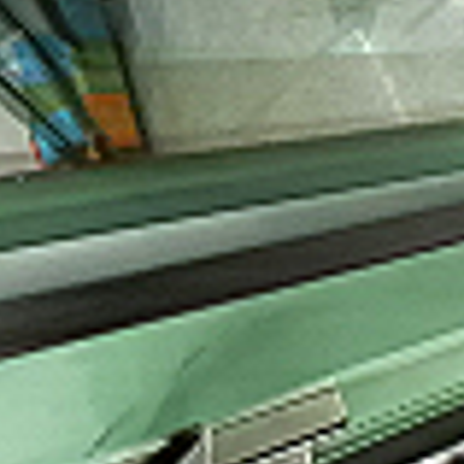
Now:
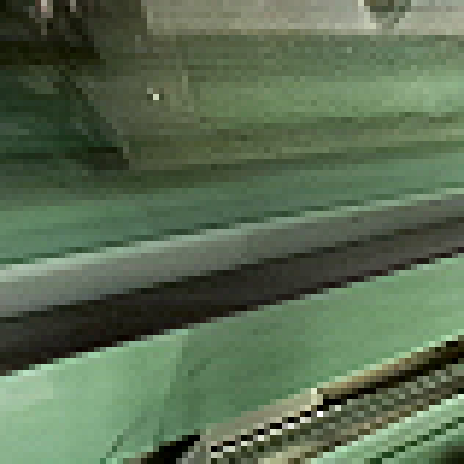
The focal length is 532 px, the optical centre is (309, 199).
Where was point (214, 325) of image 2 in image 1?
[92, 241]
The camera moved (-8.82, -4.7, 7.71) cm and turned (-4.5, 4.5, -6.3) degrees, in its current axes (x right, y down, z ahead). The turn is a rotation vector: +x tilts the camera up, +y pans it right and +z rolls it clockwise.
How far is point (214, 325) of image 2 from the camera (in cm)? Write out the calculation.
Match in image 1: (92, 241)
Lens distortion: small
With the camera's turn undone = (92, 241) rotated by (4.5, -4.5, 6.3) degrees = (41, 173)
Parallax in x = 41 - 214 = -173 px
Pixels from centre = 41 - 309 = -268 px
Depth = (focal length * move right - pixels from centre * move ahead) / parallax = (532 * (-8.82) - (-268) * 7.71) / (-173) = (-4692.24 - (-2066.28)) / (-173) = -2625.96 / (-173) = 15.2 cm
